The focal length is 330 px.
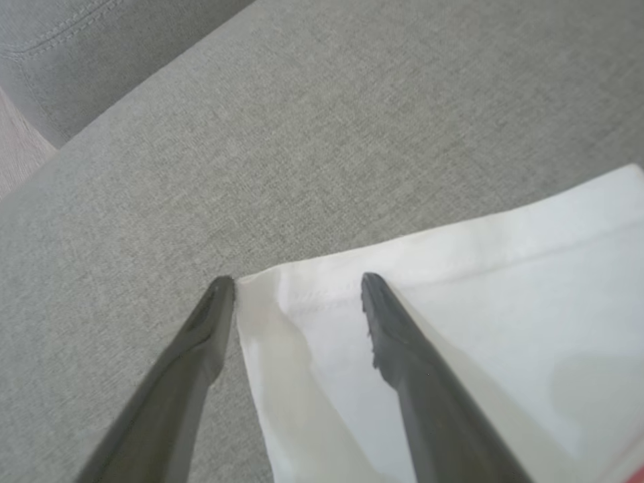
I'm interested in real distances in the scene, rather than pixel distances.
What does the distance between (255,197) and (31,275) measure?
112 millimetres

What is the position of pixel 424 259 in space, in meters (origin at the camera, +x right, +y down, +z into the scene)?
(0.033, 0.006, 0.109)

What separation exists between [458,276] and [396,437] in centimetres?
5.2

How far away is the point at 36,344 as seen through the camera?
0.407 ft

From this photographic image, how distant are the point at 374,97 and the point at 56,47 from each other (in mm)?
255

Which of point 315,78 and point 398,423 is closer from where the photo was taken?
point 398,423

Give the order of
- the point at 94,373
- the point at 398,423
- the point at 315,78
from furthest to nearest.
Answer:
the point at 315,78, the point at 94,373, the point at 398,423

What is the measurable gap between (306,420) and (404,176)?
0.291 feet

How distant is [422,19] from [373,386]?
145mm

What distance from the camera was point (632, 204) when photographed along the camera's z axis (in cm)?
10.4

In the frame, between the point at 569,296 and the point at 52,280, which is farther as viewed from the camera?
the point at 52,280

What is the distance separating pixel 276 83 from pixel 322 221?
69 millimetres

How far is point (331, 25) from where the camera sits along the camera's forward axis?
15.0cm

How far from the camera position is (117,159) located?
0.149 m

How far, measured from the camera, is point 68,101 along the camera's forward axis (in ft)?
0.824

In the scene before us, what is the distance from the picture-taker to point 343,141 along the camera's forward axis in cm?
12.8

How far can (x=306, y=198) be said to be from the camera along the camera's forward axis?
123 millimetres

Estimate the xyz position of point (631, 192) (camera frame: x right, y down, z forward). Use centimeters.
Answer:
(9.6, -1.5, 10.5)

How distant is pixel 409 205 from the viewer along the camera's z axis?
11.6 cm

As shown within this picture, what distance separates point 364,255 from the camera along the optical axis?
11.3 cm

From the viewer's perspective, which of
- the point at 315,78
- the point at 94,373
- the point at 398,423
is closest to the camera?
the point at 398,423

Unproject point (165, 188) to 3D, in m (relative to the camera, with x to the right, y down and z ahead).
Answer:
(-0.067, -0.023, 0.136)
